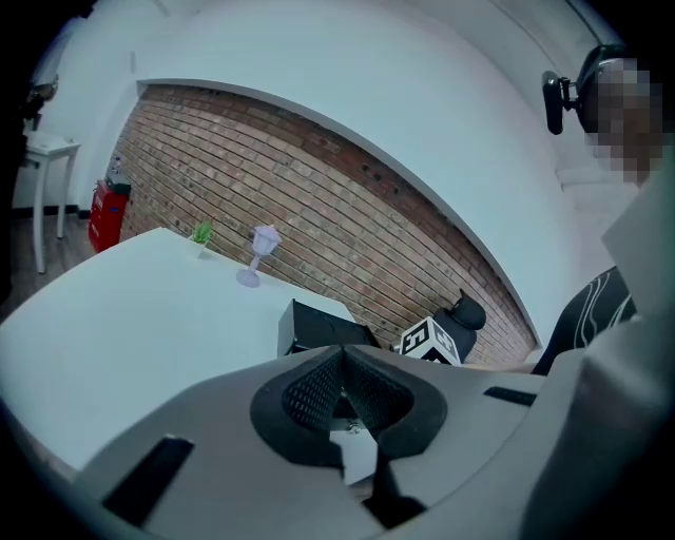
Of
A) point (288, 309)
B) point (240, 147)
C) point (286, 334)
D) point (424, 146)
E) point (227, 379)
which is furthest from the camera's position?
point (240, 147)

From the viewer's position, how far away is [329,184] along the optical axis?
0.694 m

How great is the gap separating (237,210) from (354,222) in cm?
58.1

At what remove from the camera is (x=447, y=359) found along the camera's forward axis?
16.1cm

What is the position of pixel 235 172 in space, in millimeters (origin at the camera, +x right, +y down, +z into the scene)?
(-506, -481, 635)

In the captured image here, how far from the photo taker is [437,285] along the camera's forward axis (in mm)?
843

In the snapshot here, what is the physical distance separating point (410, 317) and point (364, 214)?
2.126 feet

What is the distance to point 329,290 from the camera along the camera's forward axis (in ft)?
2.647

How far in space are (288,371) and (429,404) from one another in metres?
0.061

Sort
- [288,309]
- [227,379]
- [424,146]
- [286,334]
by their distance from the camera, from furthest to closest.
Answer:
[424,146] > [288,309] > [286,334] > [227,379]

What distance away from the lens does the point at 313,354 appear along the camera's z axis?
3.58 inches

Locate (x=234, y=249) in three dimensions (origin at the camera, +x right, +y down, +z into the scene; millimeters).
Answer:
(-528, -102, 726)

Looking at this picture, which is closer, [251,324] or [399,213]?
[251,324]

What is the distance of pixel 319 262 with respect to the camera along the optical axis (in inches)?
30.43

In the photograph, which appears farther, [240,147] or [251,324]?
[240,147]

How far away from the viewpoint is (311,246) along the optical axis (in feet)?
2.475

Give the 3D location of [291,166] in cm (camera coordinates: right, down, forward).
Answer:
(-21.9, -48.9, 65.9)

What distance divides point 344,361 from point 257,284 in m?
0.430

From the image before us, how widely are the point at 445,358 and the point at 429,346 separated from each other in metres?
0.027

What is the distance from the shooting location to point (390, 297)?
0.838 metres

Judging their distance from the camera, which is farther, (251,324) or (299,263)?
(299,263)

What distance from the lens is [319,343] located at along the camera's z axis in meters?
0.283

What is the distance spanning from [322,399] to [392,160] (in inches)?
30.62
